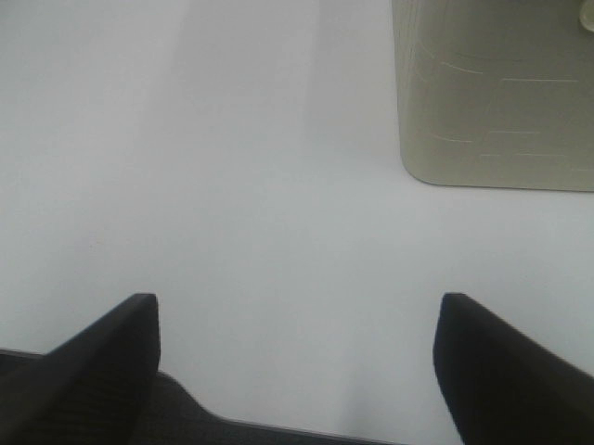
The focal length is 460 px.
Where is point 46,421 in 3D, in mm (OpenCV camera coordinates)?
(-36, 31, 68)

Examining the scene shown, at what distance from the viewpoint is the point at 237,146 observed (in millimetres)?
429

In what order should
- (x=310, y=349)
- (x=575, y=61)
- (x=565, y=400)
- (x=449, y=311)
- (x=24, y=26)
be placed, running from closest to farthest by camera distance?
1. (x=565, y=400)
2. (x=449, y=311)
3. (x=575, y=61)
4. (x=310, y=349)
5. (x=24, y=26)

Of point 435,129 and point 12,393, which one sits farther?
point 435,129

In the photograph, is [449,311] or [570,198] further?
[570,198]

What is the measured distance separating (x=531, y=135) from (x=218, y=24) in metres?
0.355

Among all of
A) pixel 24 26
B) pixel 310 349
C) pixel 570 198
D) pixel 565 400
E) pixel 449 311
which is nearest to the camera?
pixel 565 400

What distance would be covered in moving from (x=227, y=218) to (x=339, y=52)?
229mm

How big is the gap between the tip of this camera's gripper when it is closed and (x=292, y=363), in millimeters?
215

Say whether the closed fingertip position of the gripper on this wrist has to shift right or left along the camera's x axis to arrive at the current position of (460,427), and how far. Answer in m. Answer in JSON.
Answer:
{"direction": "right", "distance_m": 0.037}

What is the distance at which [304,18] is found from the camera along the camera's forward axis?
0.529 meters

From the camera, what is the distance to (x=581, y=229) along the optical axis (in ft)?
1.218

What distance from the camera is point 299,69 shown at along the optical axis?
1.583 feet

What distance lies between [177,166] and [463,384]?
1.160ft

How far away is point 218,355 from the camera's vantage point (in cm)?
32.6

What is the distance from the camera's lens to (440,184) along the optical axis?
15.59 inches

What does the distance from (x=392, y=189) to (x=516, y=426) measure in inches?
12.66

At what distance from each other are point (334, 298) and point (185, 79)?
28.0cm

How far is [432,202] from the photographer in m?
0.388

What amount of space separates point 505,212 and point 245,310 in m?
0.223

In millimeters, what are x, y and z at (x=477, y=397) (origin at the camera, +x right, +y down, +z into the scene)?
(38, 40, 98)

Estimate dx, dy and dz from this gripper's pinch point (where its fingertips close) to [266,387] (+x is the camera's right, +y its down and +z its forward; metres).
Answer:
(-0.021, 0.091, 0.193)

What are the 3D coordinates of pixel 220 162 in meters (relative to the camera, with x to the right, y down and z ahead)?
(-0.069, -0.040, 0.419)

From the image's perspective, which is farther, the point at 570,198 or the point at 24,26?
the point at 24,26

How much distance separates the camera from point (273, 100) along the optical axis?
18.10 inches

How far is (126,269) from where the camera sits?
0.364 metres

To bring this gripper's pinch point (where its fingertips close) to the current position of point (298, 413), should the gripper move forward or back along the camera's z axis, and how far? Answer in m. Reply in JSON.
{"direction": "forward", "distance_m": 0.184}
